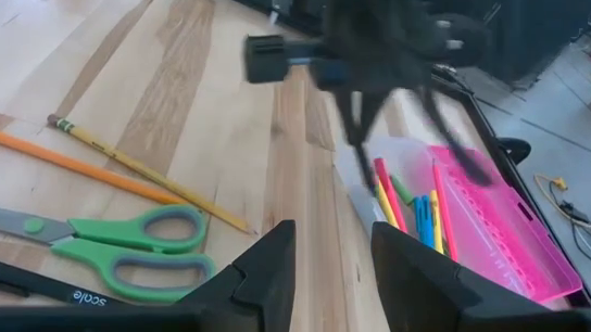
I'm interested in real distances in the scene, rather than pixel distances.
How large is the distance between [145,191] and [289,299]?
219 millimetres

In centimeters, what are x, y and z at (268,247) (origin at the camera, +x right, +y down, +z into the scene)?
(-0.6, 1.9, 8.4)

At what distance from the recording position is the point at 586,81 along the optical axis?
4.515 m

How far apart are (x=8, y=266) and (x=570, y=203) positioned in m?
3.290

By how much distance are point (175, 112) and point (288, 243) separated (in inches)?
11.72

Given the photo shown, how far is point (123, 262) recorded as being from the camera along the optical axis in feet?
0.760

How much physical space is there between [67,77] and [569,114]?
513.4cm

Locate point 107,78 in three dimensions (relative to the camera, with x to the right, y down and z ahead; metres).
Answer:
(-0.181, -0.084, 0.343)

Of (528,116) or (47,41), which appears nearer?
(47,41)

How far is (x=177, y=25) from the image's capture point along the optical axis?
458 millimetres

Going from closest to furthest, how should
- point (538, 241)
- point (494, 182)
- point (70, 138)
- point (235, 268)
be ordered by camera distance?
point (235, 268) → point (70, 138) → point (538, 241) → point (494, 182)

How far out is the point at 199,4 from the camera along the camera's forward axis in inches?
20.34

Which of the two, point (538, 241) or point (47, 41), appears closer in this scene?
point (47, 41)

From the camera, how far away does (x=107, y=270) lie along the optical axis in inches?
8.71

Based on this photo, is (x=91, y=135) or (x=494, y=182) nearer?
(x=91, y=135)

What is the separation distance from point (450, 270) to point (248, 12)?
0.573 meters

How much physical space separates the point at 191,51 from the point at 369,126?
0.245 m

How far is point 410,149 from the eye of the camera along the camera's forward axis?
1.422 ft

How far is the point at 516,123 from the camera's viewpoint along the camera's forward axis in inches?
127.73

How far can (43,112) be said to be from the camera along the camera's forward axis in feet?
0.949

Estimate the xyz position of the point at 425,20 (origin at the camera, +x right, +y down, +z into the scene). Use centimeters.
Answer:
(7.8, -8.8, 21.2)

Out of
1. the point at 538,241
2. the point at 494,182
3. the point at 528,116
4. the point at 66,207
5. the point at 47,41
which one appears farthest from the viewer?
the point at 528,116

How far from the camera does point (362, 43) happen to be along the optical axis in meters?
0.229
